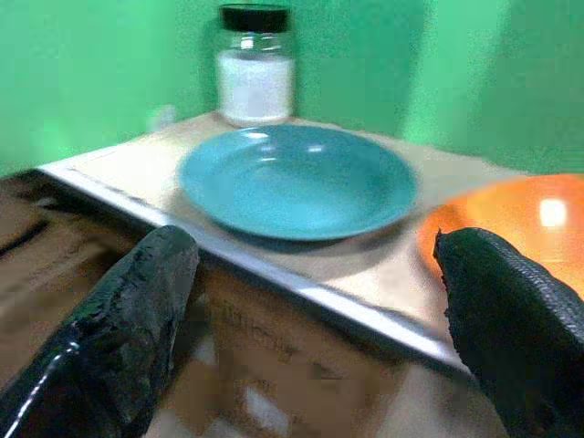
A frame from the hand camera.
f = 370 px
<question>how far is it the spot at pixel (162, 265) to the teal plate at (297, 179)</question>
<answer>Approx. 0.310 meters.</answer>
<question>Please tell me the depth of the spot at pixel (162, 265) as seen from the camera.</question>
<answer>Approx. 0.080 meters.</answer>
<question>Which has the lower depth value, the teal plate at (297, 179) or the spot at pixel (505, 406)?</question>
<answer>The spot at pixel (505, 406).</answer>
